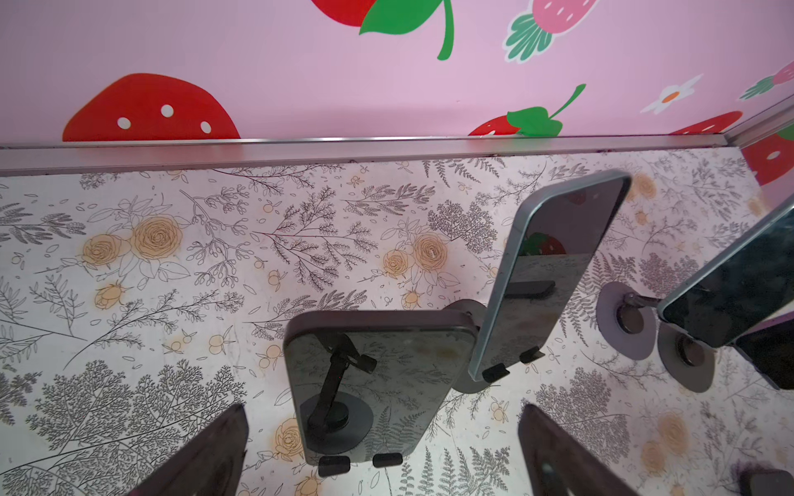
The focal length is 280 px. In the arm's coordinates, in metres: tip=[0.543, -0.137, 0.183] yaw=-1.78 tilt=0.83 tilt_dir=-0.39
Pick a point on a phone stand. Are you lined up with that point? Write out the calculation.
Phone stand: at (624, 311)
Going straight down, the gripper lands at: (367, 407)
Gap right in the picture ≈ 0.324 m
Gap up in the picture ≈ 0.072 m
Picture right, in the arm's axes = (cos(yaw), sin(yaw)) = (cos(-1.78), sin(-1.78)) = (-0.208, -0.978)
Picture up, in the arm's axes = (-sin(yaw), cos(yaw)) = (0.978, -0.208)
Move = gap right * picture right + gap up * picture up = 0.324 * (-0.208, -0.978) + 0.072 * (0.978, -0.208) = (0.003, -0.332) m
Target = tip + move = (0.543, -0.137) + (0.003, -0.332) = (0.546, -0.469) m
Length of the move = sqrt(0.003^2 + (-0.332)^2) = 0.332 m
Lined up (within 0.02 m)? 0.332 >= 0.02, so no
